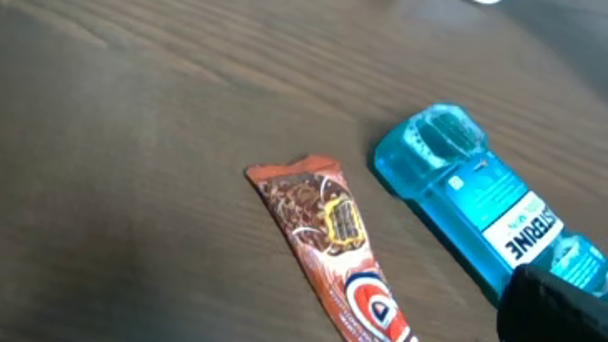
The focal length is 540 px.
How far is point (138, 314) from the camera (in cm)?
22.1
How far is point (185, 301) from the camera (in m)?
0.231
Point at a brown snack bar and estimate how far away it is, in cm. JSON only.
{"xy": [304, 191], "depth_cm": 26.7}
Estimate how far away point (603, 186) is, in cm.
38.7
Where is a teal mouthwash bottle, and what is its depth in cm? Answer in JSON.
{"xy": [474, 201], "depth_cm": 28.4}
